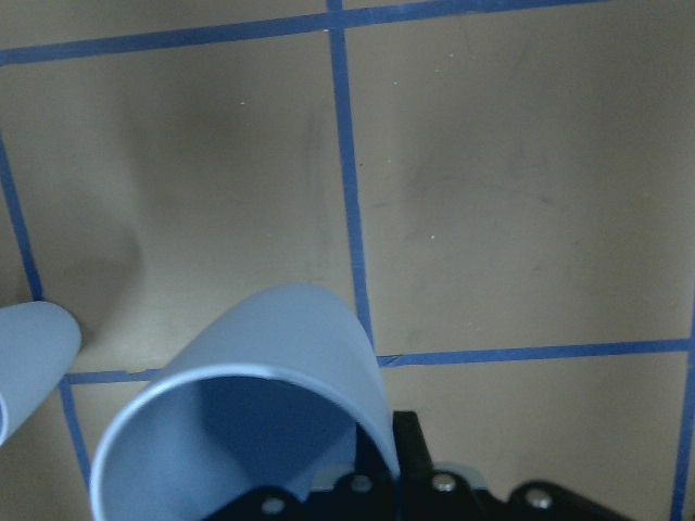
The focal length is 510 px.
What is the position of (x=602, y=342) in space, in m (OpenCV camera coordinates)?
(0.183, 0.060, 0.366)

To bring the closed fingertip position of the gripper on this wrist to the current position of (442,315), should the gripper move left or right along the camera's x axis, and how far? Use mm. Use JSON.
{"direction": "right", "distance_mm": 56}

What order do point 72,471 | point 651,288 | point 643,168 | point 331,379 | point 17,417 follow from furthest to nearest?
point 72,471 → point 651,288 → point 643,168 → point 17,417 → point 331,379

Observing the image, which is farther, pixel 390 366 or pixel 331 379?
pixel 390 366

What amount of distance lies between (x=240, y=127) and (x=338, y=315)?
0.590 feet

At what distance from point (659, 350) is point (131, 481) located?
0.362 metres

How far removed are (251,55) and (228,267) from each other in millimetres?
145

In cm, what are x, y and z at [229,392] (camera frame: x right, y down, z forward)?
(-4.9, 5.3, 20.4)

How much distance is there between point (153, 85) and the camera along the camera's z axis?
332mm

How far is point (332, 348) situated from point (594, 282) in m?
0.268

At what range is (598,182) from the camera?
0.334m

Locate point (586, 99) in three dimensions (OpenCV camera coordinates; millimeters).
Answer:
(150, -102, 319)

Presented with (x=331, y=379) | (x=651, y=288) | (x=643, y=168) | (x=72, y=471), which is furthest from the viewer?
(x=72, y=471)

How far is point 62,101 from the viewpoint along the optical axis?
1.111 ft

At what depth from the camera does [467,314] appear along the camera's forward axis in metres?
0.366

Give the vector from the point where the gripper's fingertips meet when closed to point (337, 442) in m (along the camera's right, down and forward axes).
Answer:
(-0.017, 0.013, 0.035)

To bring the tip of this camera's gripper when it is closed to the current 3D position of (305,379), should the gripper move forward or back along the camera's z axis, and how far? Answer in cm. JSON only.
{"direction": "back", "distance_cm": 3.6}

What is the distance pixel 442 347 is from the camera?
1.230 feet

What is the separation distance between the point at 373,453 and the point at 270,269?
0.810 feet

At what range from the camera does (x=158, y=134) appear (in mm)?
341

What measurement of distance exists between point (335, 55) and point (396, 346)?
8.15 inches

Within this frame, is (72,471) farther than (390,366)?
Yes

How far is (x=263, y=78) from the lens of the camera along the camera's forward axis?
32.7cm

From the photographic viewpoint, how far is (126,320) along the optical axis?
0.384 metres

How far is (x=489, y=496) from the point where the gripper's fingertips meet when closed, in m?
0.048

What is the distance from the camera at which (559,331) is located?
1.200 feet

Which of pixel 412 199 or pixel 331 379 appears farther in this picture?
pixel 412 199
